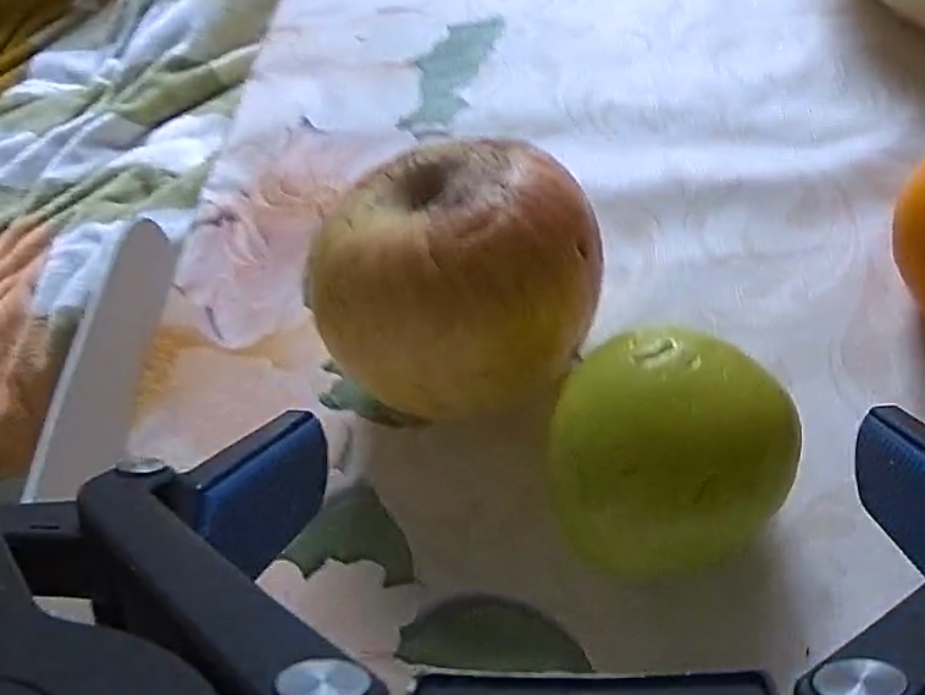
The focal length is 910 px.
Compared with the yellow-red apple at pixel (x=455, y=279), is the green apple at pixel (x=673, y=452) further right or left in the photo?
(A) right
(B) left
A

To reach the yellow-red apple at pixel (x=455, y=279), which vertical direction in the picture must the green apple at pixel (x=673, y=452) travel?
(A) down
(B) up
B

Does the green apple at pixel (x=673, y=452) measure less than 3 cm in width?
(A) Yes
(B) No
B

